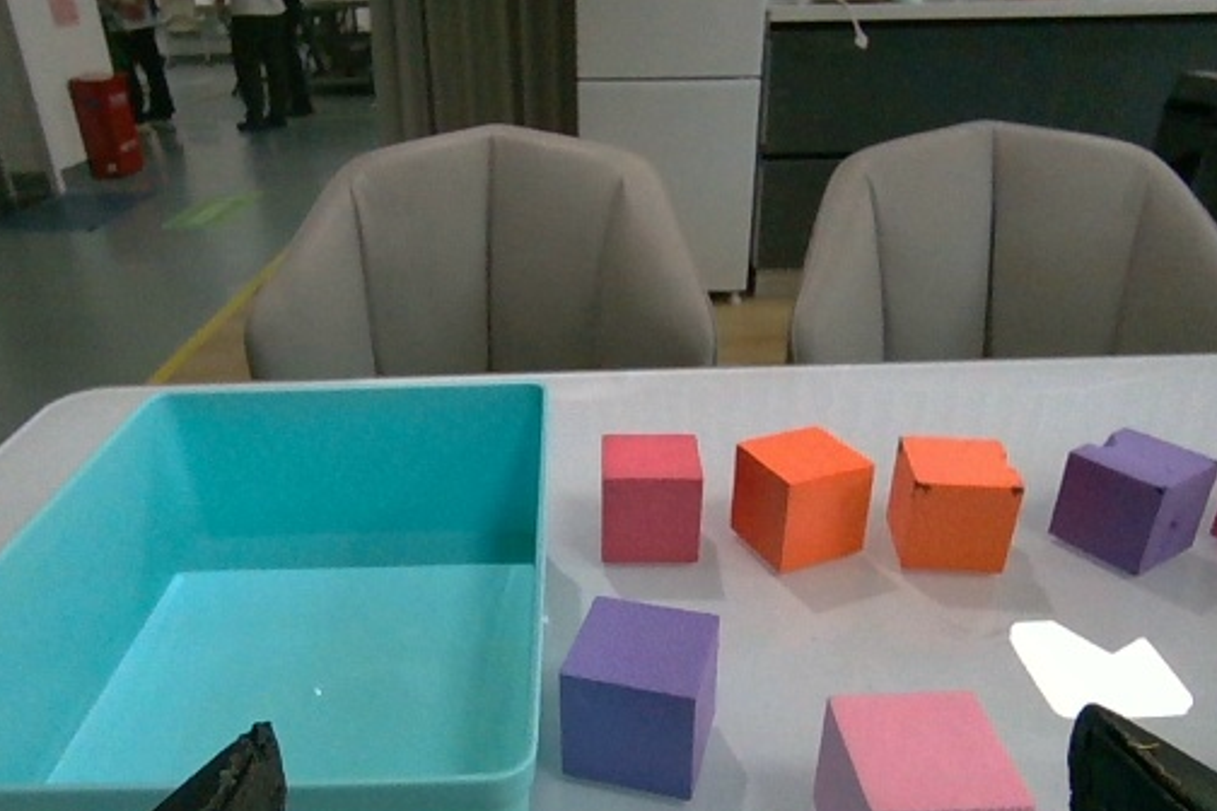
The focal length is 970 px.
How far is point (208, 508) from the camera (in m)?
0.609
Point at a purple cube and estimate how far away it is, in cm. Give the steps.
Pixel: (1133, 493)
Edge pixels: (1063, 479), (1198, 524)
Size in pixels = sqrt((1198 - 1063)**2 + (524 - 479)**2) = 142 px
Physical size ~ 8.1 cm
Distance = focal length * physical size / size in pixels = 970 * 8.1 / 142 = 55.3 cm
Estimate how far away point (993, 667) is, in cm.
50.1
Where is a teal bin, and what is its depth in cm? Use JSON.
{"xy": [312, 561], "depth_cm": 59.7}
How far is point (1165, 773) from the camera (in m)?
0.085
